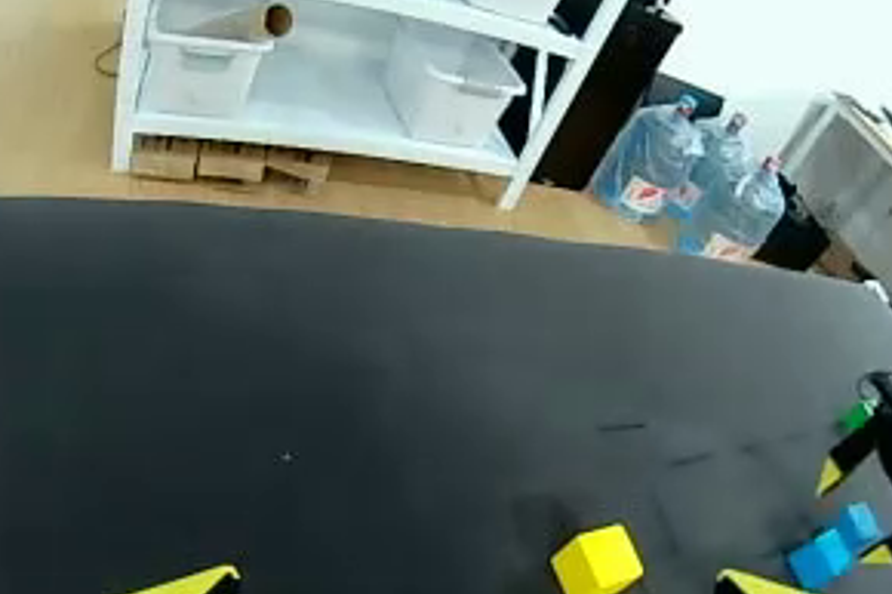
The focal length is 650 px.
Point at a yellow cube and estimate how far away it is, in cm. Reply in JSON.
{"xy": [601, 561], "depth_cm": 30.2}
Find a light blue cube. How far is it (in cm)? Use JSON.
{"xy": [859, 527], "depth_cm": 38.1}
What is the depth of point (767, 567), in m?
0.382
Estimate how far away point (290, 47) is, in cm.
169.2
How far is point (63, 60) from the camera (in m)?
1.564
